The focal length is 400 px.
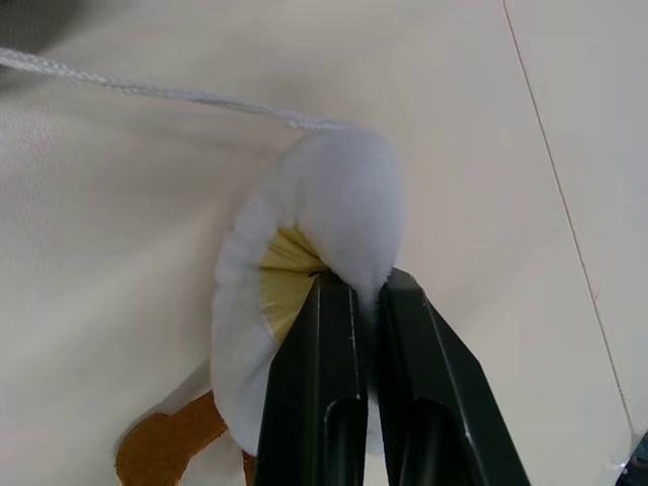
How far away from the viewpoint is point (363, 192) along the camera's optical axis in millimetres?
83

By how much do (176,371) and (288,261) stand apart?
51 mm

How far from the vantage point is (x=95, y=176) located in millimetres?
109

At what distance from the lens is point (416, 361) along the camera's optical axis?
64 mm

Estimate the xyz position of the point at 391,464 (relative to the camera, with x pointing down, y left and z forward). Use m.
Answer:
(0.038, -0.012, 0.067)

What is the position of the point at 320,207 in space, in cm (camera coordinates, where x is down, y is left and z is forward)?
(-0.7, 0.1, 8.3)

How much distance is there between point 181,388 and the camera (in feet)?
0.331

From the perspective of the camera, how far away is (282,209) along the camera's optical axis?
91 mm

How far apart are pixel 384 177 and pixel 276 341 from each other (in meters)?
0.045

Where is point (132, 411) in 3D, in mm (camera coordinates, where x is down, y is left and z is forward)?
(47, 52, 107)

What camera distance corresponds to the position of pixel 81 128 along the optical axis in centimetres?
10.5

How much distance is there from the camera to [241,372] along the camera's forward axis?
0.331 feet

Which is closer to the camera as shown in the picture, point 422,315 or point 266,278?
point 422,315

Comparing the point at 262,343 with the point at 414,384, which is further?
the point at 262,343

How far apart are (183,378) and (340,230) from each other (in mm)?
60

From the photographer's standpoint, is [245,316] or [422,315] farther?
[245,316]

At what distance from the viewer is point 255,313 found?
0.327 feet

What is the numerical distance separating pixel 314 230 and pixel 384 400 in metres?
0.035

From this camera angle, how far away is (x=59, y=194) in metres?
0.106

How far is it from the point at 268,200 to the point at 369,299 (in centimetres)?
3.5

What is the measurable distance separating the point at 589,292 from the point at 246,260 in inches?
10.14
